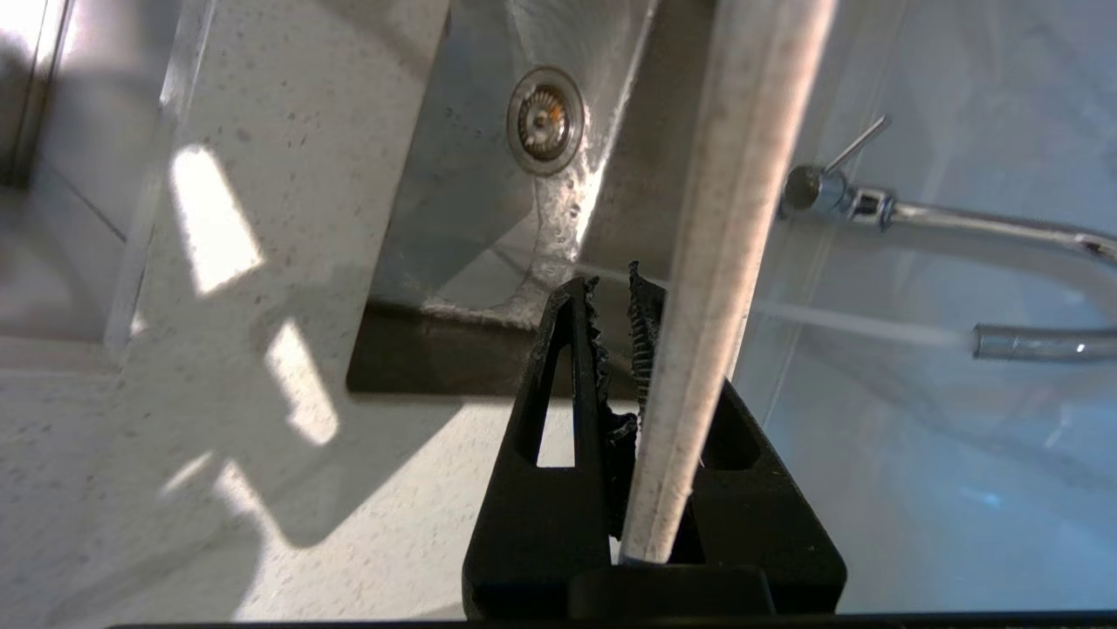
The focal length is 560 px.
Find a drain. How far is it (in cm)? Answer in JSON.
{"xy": [544, 106], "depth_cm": 63.6}
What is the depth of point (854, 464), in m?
0.60
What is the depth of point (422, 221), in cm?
57.0
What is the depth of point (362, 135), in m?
0.27
